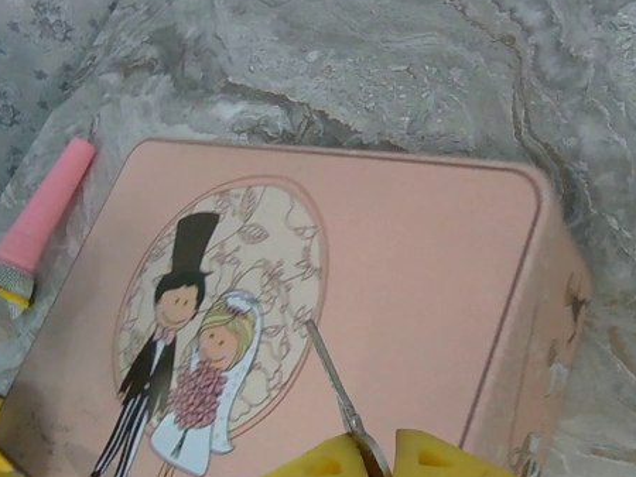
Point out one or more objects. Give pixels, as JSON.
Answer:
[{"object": "key", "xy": [337, 387]}]

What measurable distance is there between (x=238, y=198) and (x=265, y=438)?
0.343 ft

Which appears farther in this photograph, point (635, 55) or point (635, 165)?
point (635, 55)

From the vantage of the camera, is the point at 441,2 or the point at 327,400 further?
the point at 441,2

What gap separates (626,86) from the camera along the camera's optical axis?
25.1cm

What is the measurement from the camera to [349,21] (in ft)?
1.29

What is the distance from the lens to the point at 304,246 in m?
0.21

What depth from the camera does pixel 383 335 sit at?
0.17 meters

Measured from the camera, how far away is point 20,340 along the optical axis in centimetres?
47.0

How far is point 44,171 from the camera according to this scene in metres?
0.57

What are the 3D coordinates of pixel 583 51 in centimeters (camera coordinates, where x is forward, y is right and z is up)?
(27.3, 13.6, 9.6)

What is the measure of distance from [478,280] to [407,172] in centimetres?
5.1

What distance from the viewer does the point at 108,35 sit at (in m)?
0.62

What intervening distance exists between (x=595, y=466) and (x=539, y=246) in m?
0.10

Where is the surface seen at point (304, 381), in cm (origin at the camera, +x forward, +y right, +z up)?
(18.4, -0.4, -4.8)

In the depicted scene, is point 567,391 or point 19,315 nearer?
point 567,391

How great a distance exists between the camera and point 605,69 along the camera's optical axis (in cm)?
26.2

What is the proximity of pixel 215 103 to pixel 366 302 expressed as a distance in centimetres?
31.0
